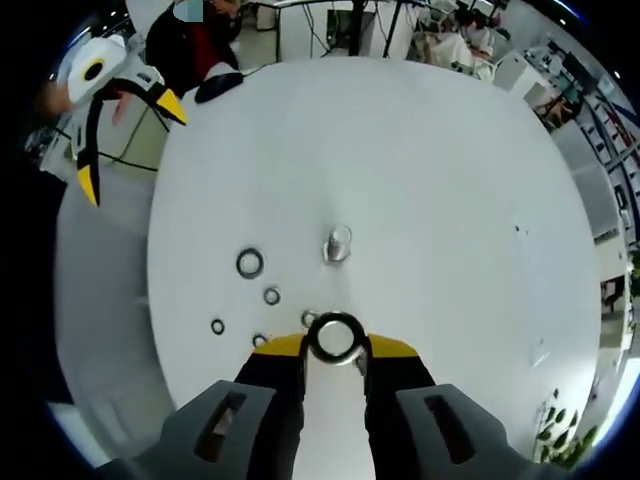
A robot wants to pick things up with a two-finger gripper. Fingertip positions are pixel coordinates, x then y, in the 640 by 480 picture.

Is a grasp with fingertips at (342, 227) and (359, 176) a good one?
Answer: No

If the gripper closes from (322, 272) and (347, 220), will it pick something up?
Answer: Yes

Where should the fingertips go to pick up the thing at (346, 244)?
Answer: [[323, 220], [352, 275]]

